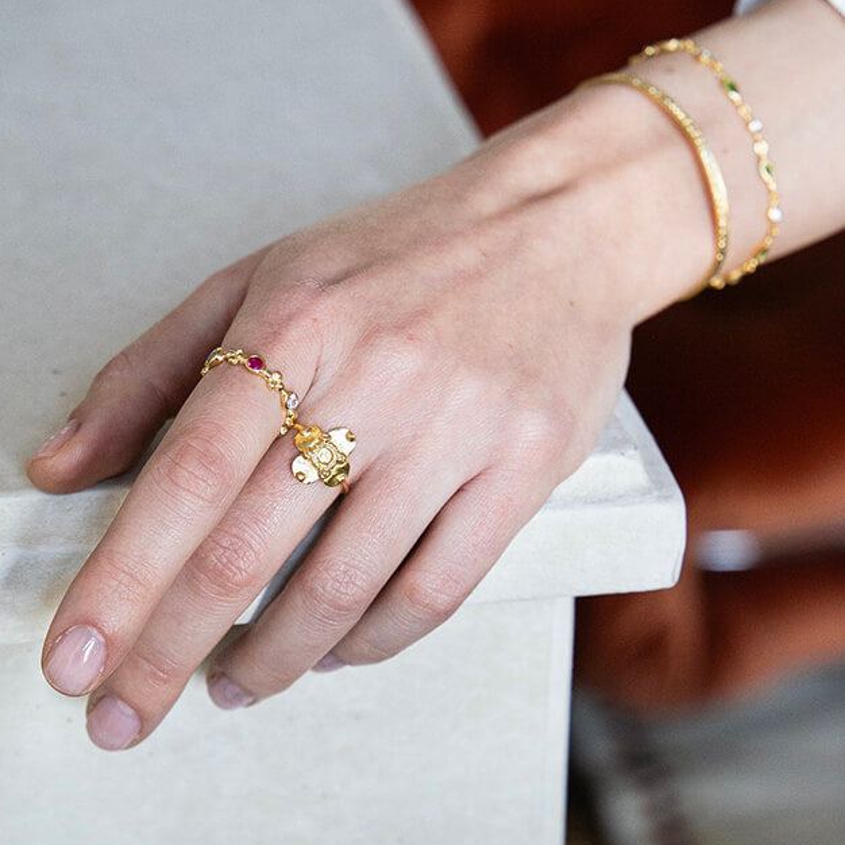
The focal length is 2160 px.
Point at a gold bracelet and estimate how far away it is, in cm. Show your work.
Position in the image: (757, 145)
Edges: (693, 39), (763, 261)
Size in the image = sqrt((763 - 693)^2 + (261 - 39)^2) = 233 px
Actual size: about 5.6 cm
Distance = focal length * actual size / size in the image = 2160 * 5.6 / 233 = 51.9 cm
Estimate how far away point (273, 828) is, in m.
0.496
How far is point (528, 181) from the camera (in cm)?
48.2
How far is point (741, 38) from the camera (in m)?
0.537
